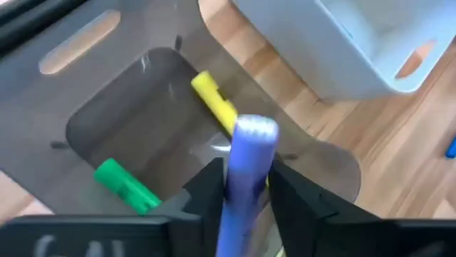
left or right: which way does the yellow marker at (213, 107) go to reach the green marker at (125, 186)?
a. right
b. left
b
If the purple marker at (245, 154) stays put, which way does the green marker at (125, 186) go to reach it, right or left?
a. left
b. right
b
Would a robot that picked up the yellow marker at (213, 107) and carried it to the purple marker at (245, 154) need to move it farther from the camera or closer to the camera?
a. closer
b. farther
a
In camera depth, does carrying the purple marker at (245, 154) to the green marker at (125, 186) take it farther from the lens or closer to the lens?
a. farther
b. closer
a
In the photo, which way is away from the purple marker at (245, 154) for the gripper, vertically speaking?
a. down
b. up
a
To increase the distance from the green marker at (125, 186), which vertical direction in the image should the gripper take?
a. down
b. up
b
